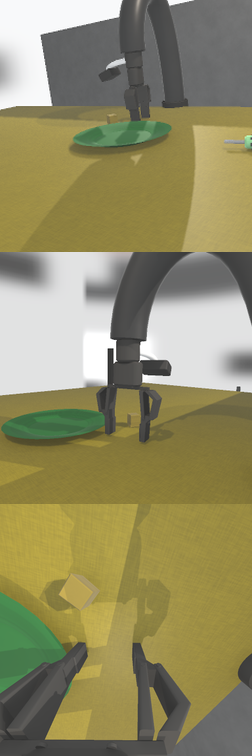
**Question:** Can you tell how far point (168,659) is from the camera in inches? No need to be exact. Tell me briefly.
**Answer:** It's about 6 inches away.

**Question:** Can you tell how far point (113,689) is from the camera in inches? No need to be exact. Tell me briefly.
**Answer:** It's about 7 inches away.

**Question:** Can you tell how far the block at (79,591) is from the camera in inches? No need to be exact. Tell me briefly.
**Answer:** It's about 4 inches away.

**Question:** Can you tell how far point (172,662) is from the camera in inches? No need to be exact. Tell me briefly.
**Answer:** It's about 6 inches away.

**Question:** Can you tell how far point (186,754) is from the camera in inches? No need to be exact. Tell me briefly.
**Answer:** It's about 19 inches away.

**Question:** Can you tell how far point (99,724) is from the camera in inches? No need to be exact. Tell me briefly.
**Answer:** It's about 9 inches away.

